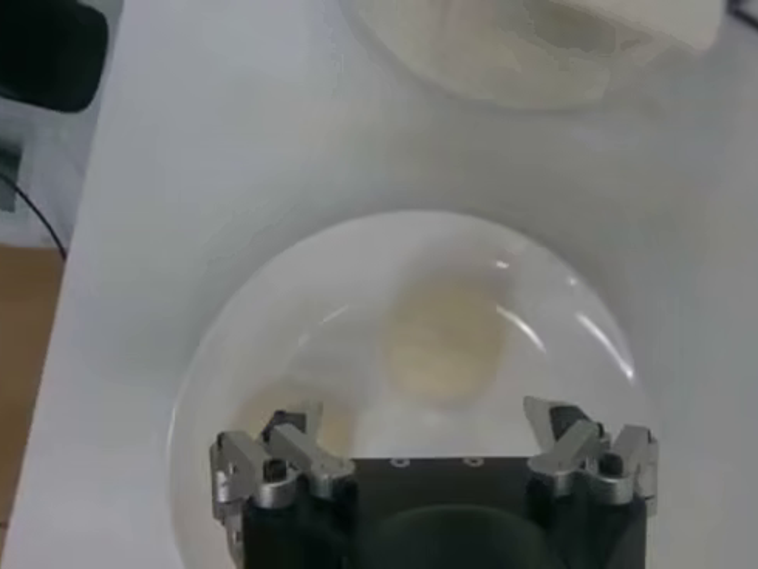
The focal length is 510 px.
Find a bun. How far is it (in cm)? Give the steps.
Pixel: (440, 340)
Endpoints: (430, 402), (458, 274)
Apparent size = √((458 - 430)² + (402 - 274)²) = 131 px
Real size ≈ 8.9 cm
Depth = focal length · real size / apparent size = 510 · 8.9 / 131 = 34.6 cm
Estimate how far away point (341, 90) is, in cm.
34.8
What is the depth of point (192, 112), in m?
0.33
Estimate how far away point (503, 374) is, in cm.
35.5
